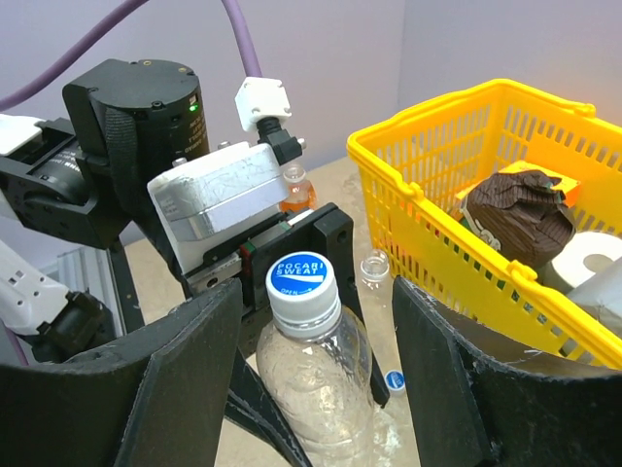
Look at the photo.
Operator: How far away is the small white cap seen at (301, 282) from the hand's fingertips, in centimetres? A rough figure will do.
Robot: 1 cm.
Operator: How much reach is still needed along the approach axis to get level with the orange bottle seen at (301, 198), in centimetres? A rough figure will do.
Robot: 31 cm.
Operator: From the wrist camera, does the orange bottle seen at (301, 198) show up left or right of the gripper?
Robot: Left.
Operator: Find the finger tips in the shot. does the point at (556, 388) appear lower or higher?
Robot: Lower.
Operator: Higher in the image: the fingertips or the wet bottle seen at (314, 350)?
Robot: The fingertips.
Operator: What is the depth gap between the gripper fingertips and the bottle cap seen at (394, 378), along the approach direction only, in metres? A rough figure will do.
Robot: 0.10 m.
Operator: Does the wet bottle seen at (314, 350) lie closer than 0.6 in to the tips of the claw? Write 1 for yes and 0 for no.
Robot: 0
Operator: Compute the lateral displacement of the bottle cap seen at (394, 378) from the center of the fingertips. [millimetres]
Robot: Right: 103 mm.
